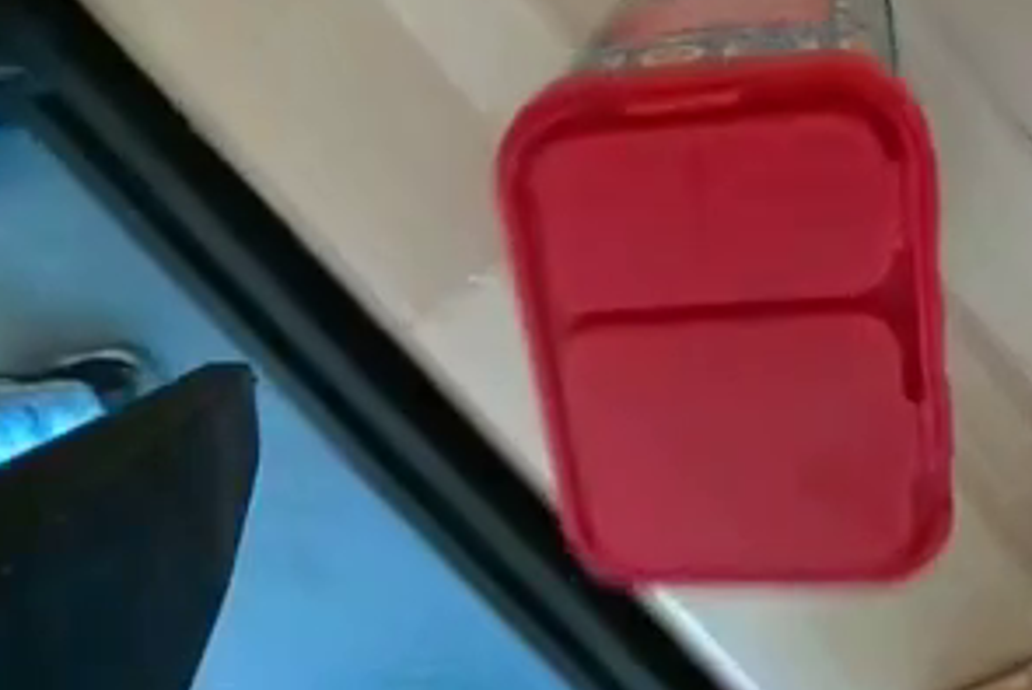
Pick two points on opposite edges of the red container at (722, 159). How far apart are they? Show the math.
Actual span ≈ 4.7 cm
Edges: (526, 315), (938, 256)
Span in the image = √((938 - 526)² + (315 - 256)²) = 416 px
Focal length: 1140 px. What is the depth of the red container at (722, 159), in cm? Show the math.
Distance = focal length · actual span / span in the image = 1140 · 4.7 / 416 = 12.9 cm
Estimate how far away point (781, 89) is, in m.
0.117
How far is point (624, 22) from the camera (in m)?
0.171
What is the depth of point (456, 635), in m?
1.308
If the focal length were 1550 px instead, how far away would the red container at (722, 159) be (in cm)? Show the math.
Distance = focal length · actual span / span in the image = 1550 · 4.7 / 416 = 17.5 cm
